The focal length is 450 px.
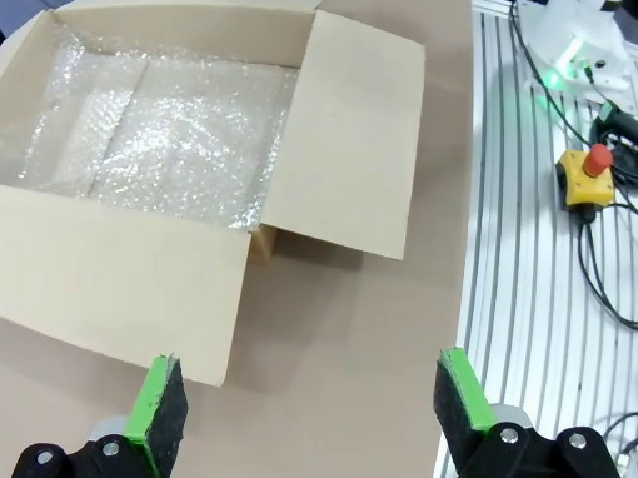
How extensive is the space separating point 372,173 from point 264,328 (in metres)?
0.178

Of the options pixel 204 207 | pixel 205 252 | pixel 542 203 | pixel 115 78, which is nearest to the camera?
pixel 205 252

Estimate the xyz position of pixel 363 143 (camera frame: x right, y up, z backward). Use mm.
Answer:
(39, 84, -393)

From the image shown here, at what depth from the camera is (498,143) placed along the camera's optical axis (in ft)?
2.228

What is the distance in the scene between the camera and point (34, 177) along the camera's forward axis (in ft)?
1.570

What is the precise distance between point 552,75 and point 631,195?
0.850 feet

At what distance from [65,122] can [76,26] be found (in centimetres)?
13.0

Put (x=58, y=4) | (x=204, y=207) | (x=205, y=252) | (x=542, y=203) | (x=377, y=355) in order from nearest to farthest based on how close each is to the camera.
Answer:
1. (x=205, y=252)
2. (x=377, y=355)
3. (x=204, y=207)
4. (x=542, y=203)
5. (x=58, y=4)

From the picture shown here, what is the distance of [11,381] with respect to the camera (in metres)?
0.403

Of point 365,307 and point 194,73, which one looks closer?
point 365,307

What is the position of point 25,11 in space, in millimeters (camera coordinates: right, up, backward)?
(-1555, 1219, -1843)

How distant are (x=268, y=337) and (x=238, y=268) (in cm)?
10.1

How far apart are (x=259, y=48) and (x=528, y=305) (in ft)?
1.610

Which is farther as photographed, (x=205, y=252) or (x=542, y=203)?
(x=542, y=203)

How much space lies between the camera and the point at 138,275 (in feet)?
1.177

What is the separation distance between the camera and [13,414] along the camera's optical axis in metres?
0.390

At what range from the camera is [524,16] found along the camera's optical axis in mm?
779

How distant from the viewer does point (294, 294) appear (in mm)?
441

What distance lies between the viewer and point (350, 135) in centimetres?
39.3

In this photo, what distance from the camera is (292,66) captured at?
529 millimetres

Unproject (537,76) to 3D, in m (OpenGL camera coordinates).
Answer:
(0.397, 0.292, -0.720)

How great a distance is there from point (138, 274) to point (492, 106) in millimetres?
616

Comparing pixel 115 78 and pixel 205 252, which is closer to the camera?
pixel 205 252
